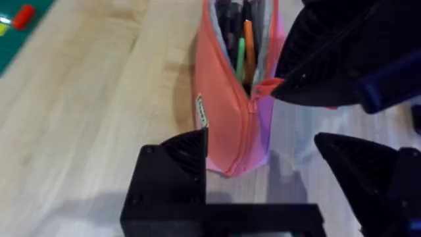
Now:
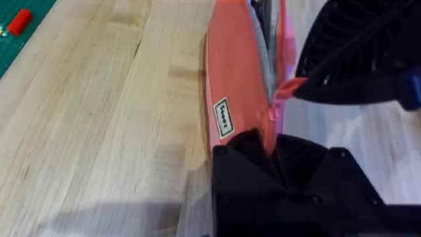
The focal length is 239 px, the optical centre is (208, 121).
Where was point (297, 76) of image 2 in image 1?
[276, 76]
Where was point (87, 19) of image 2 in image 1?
[87, 14]
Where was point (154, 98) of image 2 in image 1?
[148, 91]
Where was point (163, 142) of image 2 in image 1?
[156, 134]
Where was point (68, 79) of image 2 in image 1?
[67, 72]
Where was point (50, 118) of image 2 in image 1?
[50, 109]
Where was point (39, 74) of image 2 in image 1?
[40, 66]
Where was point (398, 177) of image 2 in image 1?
hidden
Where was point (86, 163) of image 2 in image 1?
[82, 151]
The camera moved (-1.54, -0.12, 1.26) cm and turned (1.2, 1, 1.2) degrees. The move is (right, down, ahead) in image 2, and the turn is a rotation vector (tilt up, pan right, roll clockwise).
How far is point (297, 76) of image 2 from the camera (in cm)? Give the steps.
Match in image 1: (276, 76)
Lens distortion: small
Corrected for the turn = (276, 76) rotated by (-1.2, -1, -1.2) degrees = (270, 80)
Shift in x = 270 - 297 = -27 px
Pixels from centre = 270 - 208 = 62 px
Depth = (focal length · move right - pixels from centre · move ahead) / shift = (239 · (-1.54) - 62 · 1.26) / (-27) = (-368.06 - 78.12) / (-27) = -446.18 / (-27) = 16.5 cm
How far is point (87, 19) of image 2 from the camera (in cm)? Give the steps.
Match in image 1: (87, 14)
Lens distortion: small
Corrected for the turn = (87, 14) rotated by (-1.2, -1, -1.2) degrees = (81, 22)
Shift in x = 81 - 87 = -6 px, too small to triangulate
Estimated depth ≈ 30.1 cm
